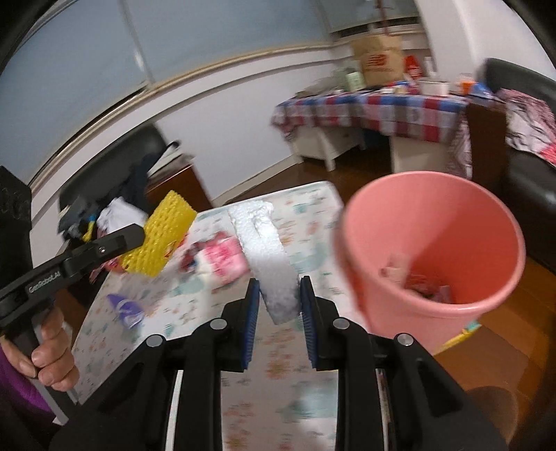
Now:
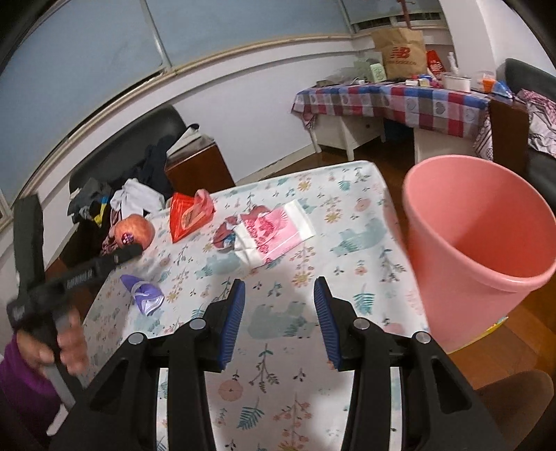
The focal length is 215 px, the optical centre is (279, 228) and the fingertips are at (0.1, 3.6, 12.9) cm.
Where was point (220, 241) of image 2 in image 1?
[187, 265]
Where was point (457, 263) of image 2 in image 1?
[388, 295]
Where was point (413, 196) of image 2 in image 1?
[353, 224]
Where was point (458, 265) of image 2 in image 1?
[389, 296]
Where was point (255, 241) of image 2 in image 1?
[213, 266]
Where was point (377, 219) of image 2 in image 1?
[325, 243]
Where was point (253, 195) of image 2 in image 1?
[219, 219]
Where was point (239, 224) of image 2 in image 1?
[201, 251]
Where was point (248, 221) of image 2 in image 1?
[209, 247]
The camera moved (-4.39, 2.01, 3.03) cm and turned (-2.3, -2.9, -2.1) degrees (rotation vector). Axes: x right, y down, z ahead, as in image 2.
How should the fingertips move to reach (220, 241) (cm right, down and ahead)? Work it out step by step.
In image 1: (187, 265)
Lens distortion: too large to triangulate
Depth by eye ≈ 25.7 cm
Right of the camera ≈ -7.2 cm
Down from the camera ≈ 1.5 cm
From the fingertips = (right, down, depth) − fingertips = (-7.2, 1.5, 25.7) − (0.1, 3.6, 12.9) = (-7.3, -2.1, 12.8) cm
Between the fingers? no
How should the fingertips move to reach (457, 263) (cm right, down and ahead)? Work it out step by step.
In image 1: (388, 295)
Lens distortion: too large to triangulate
Depth by eye ≈ 11.7 cm
Right of the camera ≈ 13.4 cm
Down from the camera ≈ 2.6 cm
From the fingertips = (right, down, depth) − fingertips = (13.4, 2.6, 11.7) − (0.1, 3.6, 12.9) = (13.3, -1.0, -1.2) cm
Between the fingers? no
